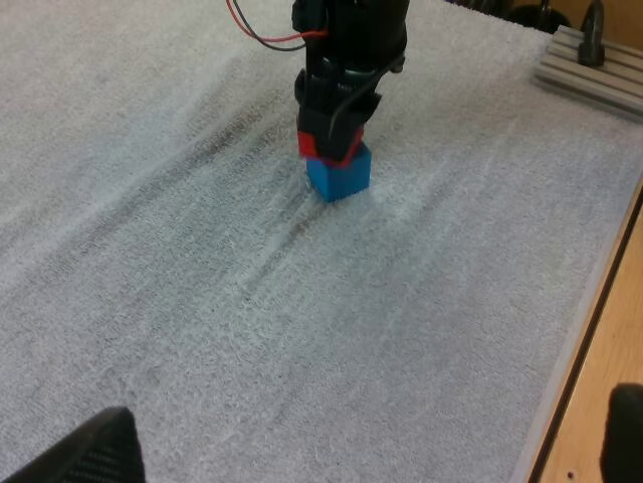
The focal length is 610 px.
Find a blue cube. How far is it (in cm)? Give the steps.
Position in the image: (336, 183)
Edge pixels: (311, 182), (370, 166)
Span in the image = sqrt((370 - 311)^2 + (182 - 166)^2) = 61 px
Physical span: about 4.6 cm
Distance = focal length * physical span / span in the image = 610 * 4.6 / 61 = 46.0 cm
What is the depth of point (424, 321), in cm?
39.4
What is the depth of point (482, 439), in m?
0.349
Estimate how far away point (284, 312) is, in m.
0.392
